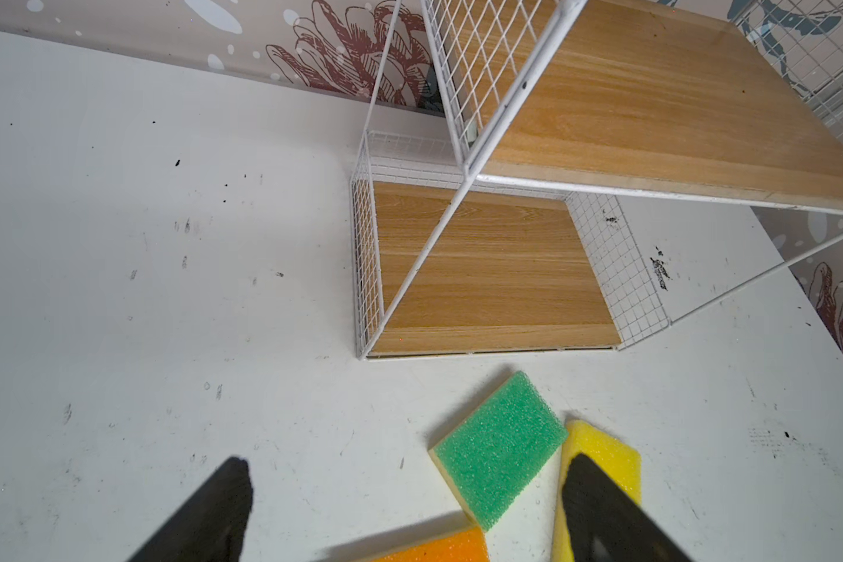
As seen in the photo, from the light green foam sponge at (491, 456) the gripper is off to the left.
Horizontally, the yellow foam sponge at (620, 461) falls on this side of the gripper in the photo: right
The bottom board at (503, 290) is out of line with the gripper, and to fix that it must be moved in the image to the left.
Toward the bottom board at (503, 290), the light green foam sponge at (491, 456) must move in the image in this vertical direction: up.
